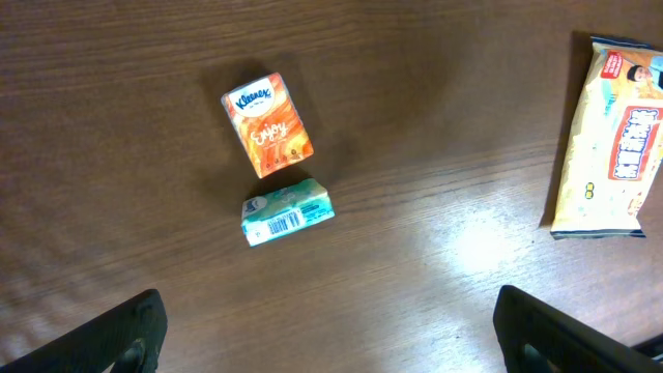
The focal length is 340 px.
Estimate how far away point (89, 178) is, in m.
0.282
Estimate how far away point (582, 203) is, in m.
0.388
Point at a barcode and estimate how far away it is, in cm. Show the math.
Position in the image: (284, 223)
Opposite edges: (270, 228), (299, 217)
Size in the image = √((299 - 270)² + (228 - 217)²) = 31 px
Physical size ≈ 2.5 cm
Depth = focal length × physical size / size in the image = 340 × 2.5 / 31 = 27.4 cm
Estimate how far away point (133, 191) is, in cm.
29.2
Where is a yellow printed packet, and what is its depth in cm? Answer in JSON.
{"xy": [615, 144], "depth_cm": 38.0}
